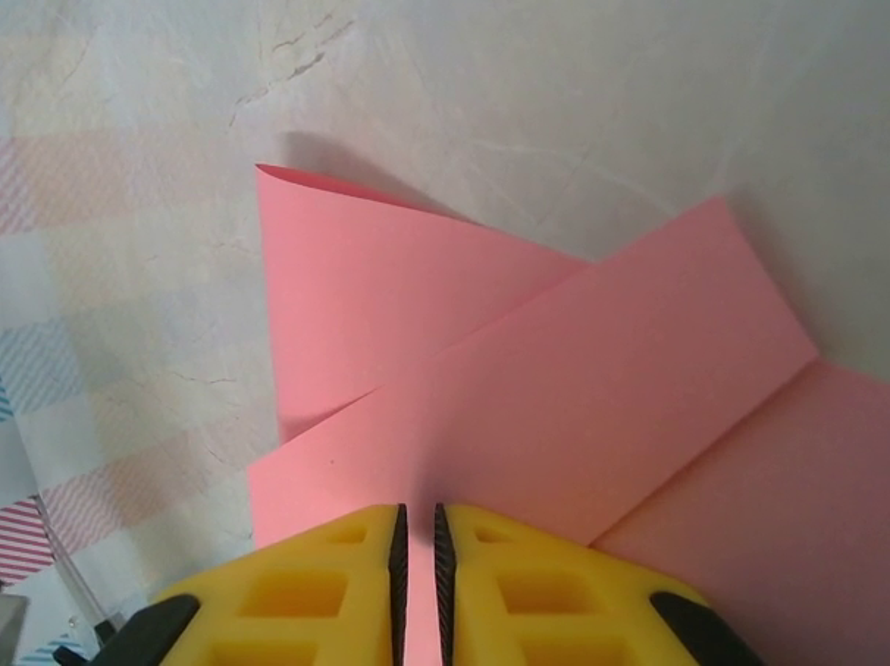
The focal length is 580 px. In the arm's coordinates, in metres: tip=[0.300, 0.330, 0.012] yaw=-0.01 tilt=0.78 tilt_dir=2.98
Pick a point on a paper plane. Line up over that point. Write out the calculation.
Paper plane: at (582, 388)
Spot straight below the gripper: (428, 528)
Offset right in the image ≈ 0.024 m
Offset up in the image ≈ 0.034 m
Image right, in the arm's axes = (cos(yaw), sin(yaw)) = (cos(-0.01), sin(-0.01)) = (1.000, -0.010)
Image up, in the arm's axes = (-sin(yaw), cos(yaw)) = (0.010, 1.000)
Move = offset right × image right + offset up × image up = 0.024 × (1.000, -0.010) + 0.034 × (0.010, 1.000) = (0.024, 0.034) m
New position = tip + move = (0.300, 0.330) + (0.024, 0.034) = (0.324, 0.364) m
Length of the move = √(0.024² + 0.034²) = 0.042 m
Lined up to begin with (within 0.02 m)? 0.042 ≥ 0.02, so no
